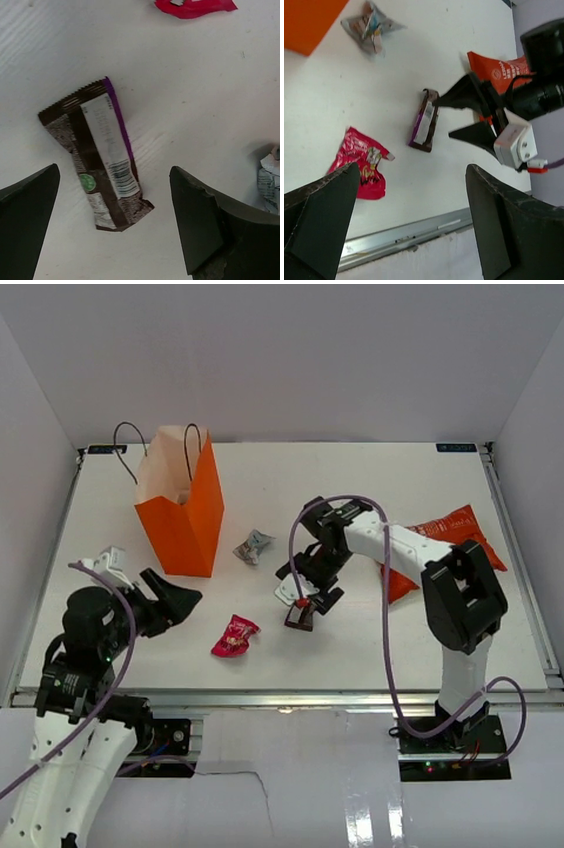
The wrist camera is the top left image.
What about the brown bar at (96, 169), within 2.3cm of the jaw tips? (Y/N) N.
